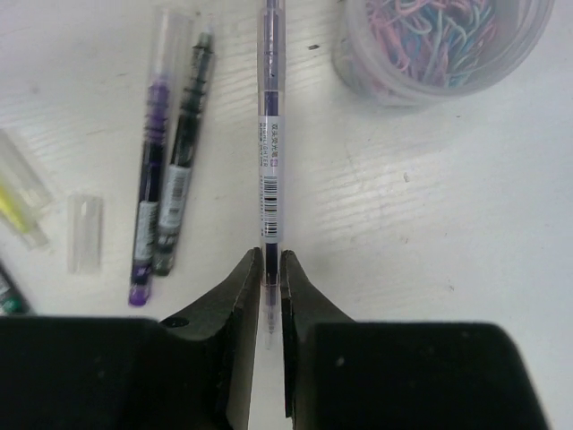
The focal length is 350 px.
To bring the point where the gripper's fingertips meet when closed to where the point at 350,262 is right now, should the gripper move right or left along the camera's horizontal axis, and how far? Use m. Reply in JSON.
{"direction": "right", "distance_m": 0.039}

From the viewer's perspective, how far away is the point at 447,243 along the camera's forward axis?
0.179m

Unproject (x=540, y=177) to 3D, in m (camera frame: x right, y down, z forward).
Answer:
(0.124, -0.021, 0.169)

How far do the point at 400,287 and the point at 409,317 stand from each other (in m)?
0.020

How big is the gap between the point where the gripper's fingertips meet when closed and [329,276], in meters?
0.047

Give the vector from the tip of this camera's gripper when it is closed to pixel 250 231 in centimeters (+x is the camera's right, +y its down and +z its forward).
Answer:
(-1.2, -1.1, 2.8)

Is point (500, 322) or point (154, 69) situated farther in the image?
point (500, 322)

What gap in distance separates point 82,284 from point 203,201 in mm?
82

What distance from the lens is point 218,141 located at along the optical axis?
0.164 m

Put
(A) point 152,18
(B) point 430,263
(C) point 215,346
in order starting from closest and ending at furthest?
1. (C) point 215,346
2. (A) point 152,18
3. (B) point 430,263

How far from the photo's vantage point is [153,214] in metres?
0.167

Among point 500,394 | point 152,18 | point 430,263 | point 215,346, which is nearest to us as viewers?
point 500,394

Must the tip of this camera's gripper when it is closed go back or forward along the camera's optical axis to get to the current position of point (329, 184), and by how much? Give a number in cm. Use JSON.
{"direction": "forward", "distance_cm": 2.0}

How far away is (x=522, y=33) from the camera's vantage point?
0.105m

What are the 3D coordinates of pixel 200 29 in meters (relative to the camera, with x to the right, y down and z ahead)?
(-0.037, -0.082, 0.149)

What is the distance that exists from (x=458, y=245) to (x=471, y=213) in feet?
0.058

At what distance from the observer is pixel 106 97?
0.517 feet

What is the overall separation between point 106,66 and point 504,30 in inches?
6.08

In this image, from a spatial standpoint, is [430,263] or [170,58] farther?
[430,263]

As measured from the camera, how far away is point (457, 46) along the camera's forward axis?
112 mm

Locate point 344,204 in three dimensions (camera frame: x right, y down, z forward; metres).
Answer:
(0.028, -0.008, 0.173)

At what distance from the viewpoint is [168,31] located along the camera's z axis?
0.491ft

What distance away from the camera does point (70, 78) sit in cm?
15.5

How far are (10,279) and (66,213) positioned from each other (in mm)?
52

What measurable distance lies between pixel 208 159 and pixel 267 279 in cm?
6.4

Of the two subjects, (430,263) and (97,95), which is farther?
(430,263)

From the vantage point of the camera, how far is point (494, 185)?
6.70 inches
